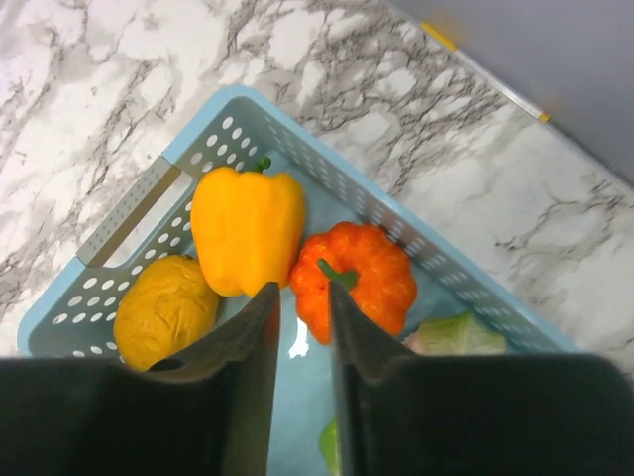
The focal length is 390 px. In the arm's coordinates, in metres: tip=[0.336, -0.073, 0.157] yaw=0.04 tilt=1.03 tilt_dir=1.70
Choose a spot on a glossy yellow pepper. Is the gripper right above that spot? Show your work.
Glossy yellow pepper: pixel (248, 213)
Going straight down, the gripper lands at: (340, 296)
Gap right in the image ≈ -0.047 m
Gap up in the image ≈ 0.048 m
Image right, in the arm's axes = (cos(yaw), sin(yaw)) = (cos(0.04), sin(0.04)) = (0.999, 0.040)
Image up, in the arm's axes = (-sin(yaw), cos(yaw)) = (-0.040, 0.999)
Move = gap right × image right + gap up × image up = -0.047 × (0.999, 0.040) + 0.048 × (-0.040, 0.999) = (-0.049, 0.046) m
New position = tip + move = (0.336, -0.073) + (-0.049, 0.046) = (0.287, -0.027) m
Distance to move = √((-0.049)² + 0.046²) = 0.067 m
Lined up (within 0.02 m)? 0.067 ≥ 0.02, so no
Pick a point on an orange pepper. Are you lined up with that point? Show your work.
Orange pepper: pixel (355, 255)
Going straight down, the gripper lands at: (340, 296)
Gap right in the image ≈ 0.015 m
Gap up in the image ≈ 0.023 m
Image right, in the arm's axes = (cos(yaw), sin(yaw)) = (cos(0.04), sin(0.04)) = (0.999, 0.040)
Image up, in the arm's axes = (-sin(yaw), cos(yaw)) = (-0.040, 0.999)
Move = gap right × image right + gap up × image up = 0.015 × (0.999, 0.040) + 0.023 × (-0.040, 0.999) = (0.014, 0.024) m
New position = tip + move = (0.336, -0.073) + (0.014, 0.024) = (0.350, -0.049) m
Distance to move = √(0.014² + 0.024²) = 0.028 m
Lined up (within 0.02 m)? 0.028 ≥ 0.02, so no
